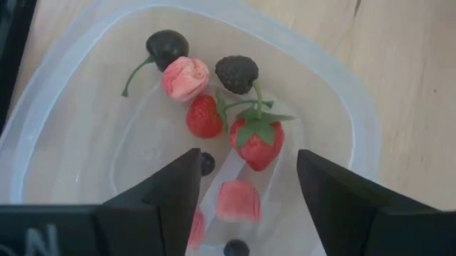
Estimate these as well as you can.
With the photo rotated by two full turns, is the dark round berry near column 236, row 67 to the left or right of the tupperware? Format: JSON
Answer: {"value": "right"}
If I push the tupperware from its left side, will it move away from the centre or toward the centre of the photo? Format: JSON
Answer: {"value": "toward the centre"}
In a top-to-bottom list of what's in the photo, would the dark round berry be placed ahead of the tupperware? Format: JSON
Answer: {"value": "yes"}
